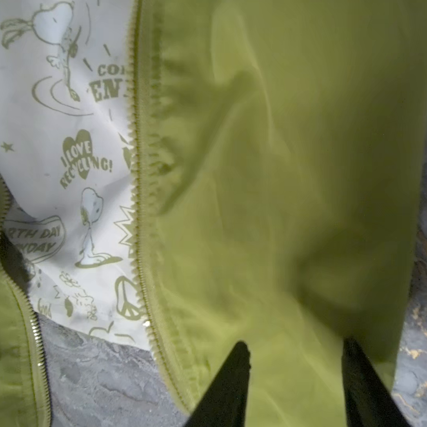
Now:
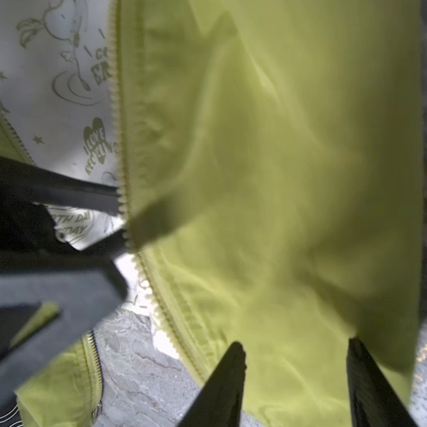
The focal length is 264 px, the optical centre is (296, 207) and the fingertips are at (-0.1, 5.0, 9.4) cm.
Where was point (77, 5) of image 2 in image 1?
[75, 13]
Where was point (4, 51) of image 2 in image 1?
out of view
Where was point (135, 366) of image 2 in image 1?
[99, 399]
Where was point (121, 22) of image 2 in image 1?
[139, 50]
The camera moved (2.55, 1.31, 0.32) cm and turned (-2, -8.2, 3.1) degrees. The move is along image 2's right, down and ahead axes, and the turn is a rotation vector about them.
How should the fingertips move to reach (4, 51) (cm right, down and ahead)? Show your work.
Match in image 1: out of view, so can't triangulate
Depth ~ 17.0 cm
Right of the camera ~ -18.9 cm
Down from the camera ~ -9.4 cm
From the fingertips = (right, down, depth) - fingertips = (-18.9, -9.4, 17.0) - (-0.1, 5.0, 9.4) = (-18.8, -14.4, 7.6) cm
Between the fingers? no
